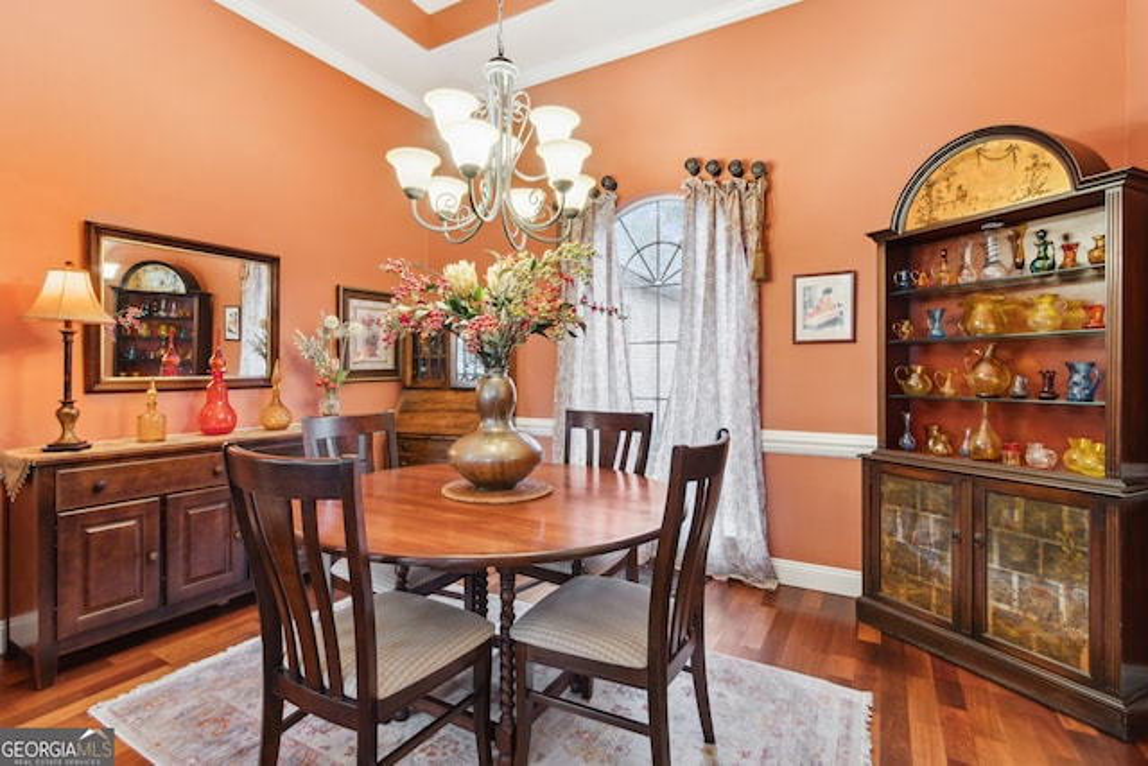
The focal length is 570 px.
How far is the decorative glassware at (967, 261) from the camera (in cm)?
260.6
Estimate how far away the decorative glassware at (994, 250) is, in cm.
251.0
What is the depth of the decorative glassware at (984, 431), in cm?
245.7
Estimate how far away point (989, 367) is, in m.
2.477
